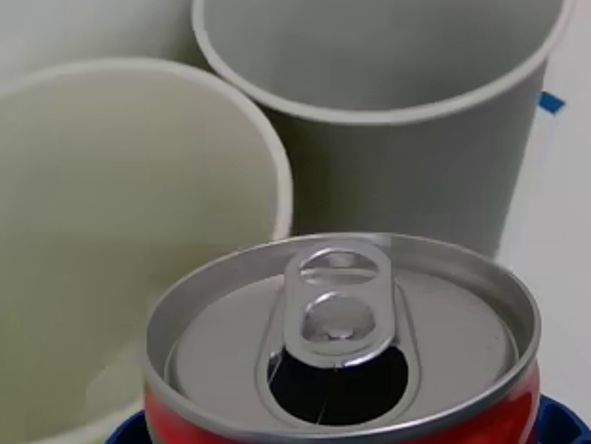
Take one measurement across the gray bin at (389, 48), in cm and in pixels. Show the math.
Physical size ≈ 18.4 cm
Edge pixels: (195, 38), (541, 84)
Apparent size = sqrt((541 - 195)^2 + (84 - 38)^2) = 349 px
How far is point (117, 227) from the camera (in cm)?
46.4
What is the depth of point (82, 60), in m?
0.42
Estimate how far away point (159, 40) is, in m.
0.45
